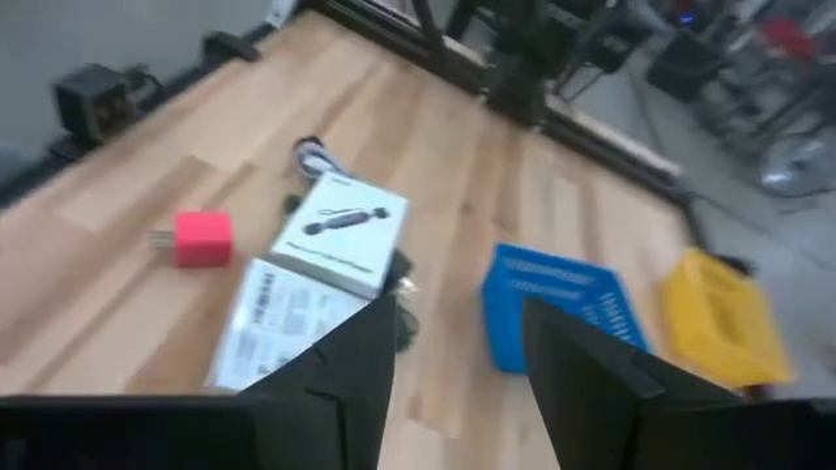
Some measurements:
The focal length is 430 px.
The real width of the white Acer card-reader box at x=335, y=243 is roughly 3.4 inches.
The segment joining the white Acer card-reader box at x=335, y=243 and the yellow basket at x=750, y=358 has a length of 17.9 inches.
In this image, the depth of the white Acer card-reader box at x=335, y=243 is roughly 13.3 inches.
